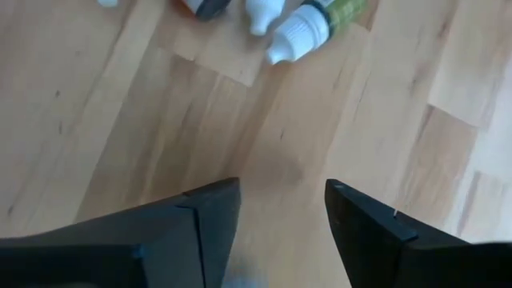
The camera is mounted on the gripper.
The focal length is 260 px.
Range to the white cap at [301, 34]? About 9.9 centimetres.
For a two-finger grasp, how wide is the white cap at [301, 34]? About 1.4 centimetres.
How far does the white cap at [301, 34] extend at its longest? About 2.6 centimetres.
